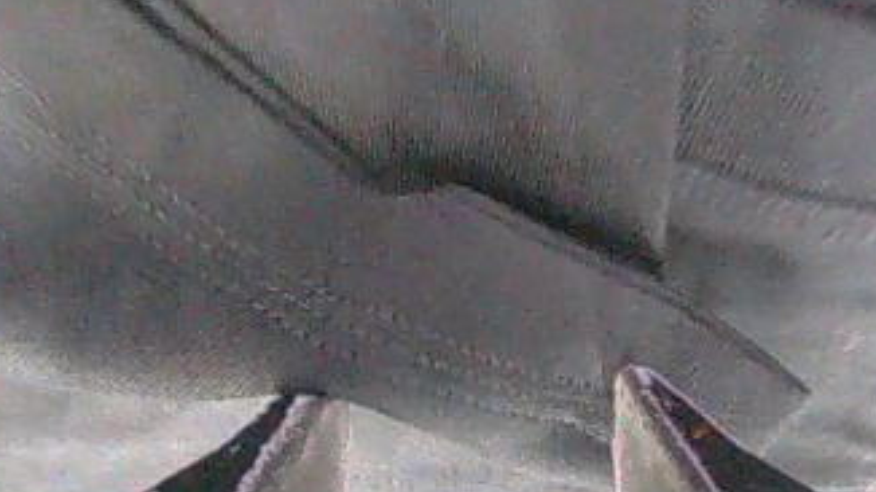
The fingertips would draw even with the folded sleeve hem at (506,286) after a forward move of 13 mm.
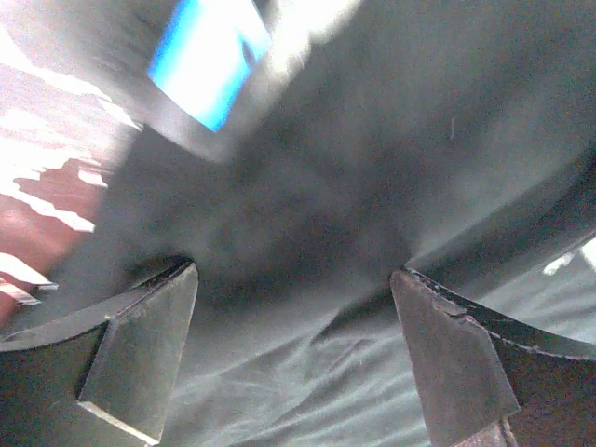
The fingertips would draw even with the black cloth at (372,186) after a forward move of 14 mm.
